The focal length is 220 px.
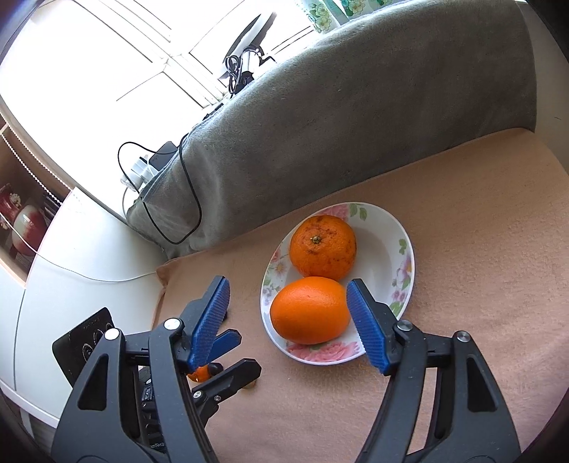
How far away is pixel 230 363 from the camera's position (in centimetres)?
26.4

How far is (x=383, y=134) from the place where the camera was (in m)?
0.211

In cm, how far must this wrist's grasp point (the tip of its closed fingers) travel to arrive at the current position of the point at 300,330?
7.0

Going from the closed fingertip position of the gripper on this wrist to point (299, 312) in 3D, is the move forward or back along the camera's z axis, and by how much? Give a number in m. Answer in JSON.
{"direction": "forward", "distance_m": 0.043}

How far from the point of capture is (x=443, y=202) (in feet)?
0.626

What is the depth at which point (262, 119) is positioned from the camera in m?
0.213

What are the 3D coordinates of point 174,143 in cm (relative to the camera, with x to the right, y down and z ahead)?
(-24.1, -17.6, 40.8)

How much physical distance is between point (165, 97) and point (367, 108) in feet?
3.055

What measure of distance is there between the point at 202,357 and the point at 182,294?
0.458 meters

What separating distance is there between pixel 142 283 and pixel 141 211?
0.693ft

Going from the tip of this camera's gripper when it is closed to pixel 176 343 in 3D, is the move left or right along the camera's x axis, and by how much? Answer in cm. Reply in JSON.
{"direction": "left", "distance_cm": 4.1}

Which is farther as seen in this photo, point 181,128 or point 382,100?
point 181,128

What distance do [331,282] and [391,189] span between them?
14.1 cm

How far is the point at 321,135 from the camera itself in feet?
0.726

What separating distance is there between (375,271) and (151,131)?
817mm

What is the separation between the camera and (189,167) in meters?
0.292

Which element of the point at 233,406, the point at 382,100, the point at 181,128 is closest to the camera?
the point at 382,100

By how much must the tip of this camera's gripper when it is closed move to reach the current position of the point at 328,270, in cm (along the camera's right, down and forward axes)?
(3.9, 0.6, 7.5)

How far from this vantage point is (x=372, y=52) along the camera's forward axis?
14.0cm

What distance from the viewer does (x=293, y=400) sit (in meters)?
0.179

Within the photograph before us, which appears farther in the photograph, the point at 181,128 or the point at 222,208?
the point at 181,128

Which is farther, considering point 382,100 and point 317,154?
point 317,154

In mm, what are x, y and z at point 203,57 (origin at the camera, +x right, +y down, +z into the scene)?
(-397, -811, 775)

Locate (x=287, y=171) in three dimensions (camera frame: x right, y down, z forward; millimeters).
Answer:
(1, -66, 266)

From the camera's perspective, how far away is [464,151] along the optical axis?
0.188m

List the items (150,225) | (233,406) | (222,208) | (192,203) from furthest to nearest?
(150,225) → (192,203) → (222,208) → (233,406)

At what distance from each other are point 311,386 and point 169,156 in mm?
437
